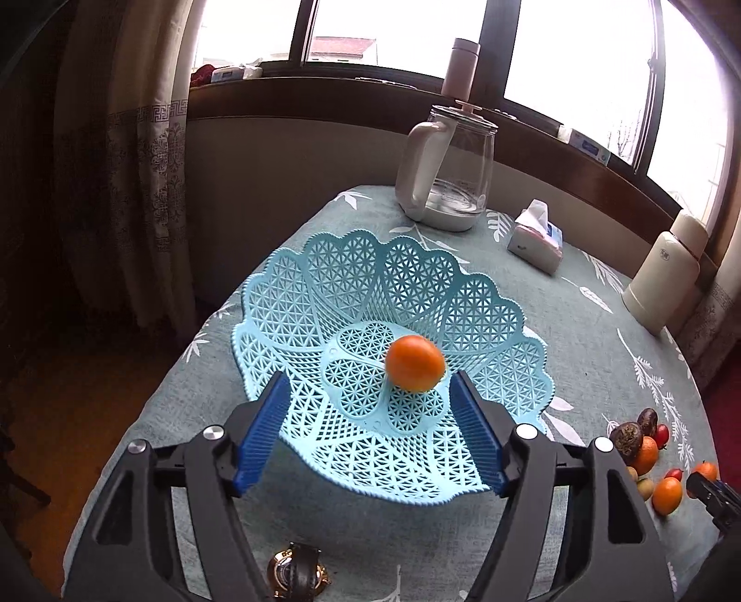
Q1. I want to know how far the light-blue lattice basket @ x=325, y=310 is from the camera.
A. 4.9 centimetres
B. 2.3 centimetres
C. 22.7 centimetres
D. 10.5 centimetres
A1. C

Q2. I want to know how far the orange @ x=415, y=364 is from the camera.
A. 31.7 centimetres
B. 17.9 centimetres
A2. B

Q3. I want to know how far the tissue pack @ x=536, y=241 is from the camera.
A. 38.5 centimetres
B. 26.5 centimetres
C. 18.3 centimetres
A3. A

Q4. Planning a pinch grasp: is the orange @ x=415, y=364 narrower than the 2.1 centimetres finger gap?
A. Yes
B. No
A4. B

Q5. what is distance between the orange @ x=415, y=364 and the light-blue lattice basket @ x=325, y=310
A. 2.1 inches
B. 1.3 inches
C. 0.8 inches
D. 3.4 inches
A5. D

